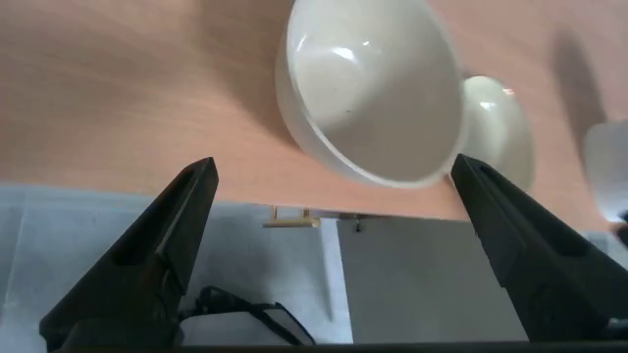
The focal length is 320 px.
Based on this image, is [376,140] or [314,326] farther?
[314,326]

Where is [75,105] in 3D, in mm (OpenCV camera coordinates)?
(-130, -41, 173)

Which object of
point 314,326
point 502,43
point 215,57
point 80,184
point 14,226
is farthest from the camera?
point 314,326

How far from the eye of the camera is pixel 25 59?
0.540ft

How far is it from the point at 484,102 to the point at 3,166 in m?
0.401

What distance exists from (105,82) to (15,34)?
44 mm

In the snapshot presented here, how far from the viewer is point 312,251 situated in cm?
109.3

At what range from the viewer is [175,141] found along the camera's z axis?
19.7cm

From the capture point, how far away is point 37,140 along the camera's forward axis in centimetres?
16.2

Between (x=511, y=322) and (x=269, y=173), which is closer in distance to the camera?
(x=269, y=173)

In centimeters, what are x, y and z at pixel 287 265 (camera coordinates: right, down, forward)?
(-8.3, 27.9, 105.1)

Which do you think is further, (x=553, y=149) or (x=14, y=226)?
(x=14, y=226)

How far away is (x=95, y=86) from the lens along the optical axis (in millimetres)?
179

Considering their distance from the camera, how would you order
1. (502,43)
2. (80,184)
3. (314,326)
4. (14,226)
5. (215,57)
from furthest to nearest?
(314,326) → (14,226) → (502,43) → (215,57) → (80,184)

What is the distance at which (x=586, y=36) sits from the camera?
2.081 feet

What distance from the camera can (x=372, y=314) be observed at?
0.889 metres

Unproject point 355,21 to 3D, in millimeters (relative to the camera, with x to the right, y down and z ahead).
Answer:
(31, -117, 234)

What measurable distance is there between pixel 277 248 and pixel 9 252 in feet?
2.130

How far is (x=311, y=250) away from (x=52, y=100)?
974 mm

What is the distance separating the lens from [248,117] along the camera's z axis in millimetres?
226

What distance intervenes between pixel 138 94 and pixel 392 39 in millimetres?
181

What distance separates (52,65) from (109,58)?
2.8cm

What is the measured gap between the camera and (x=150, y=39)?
20.0 cm
